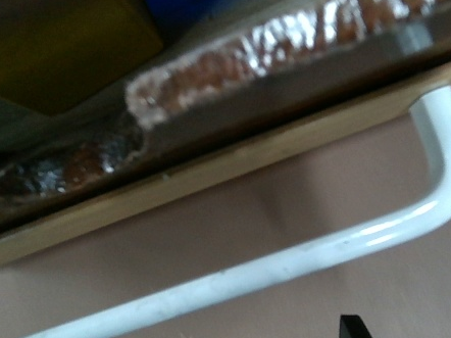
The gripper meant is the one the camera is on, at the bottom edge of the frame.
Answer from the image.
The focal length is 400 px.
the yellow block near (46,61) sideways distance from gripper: 0.060 m to the left.
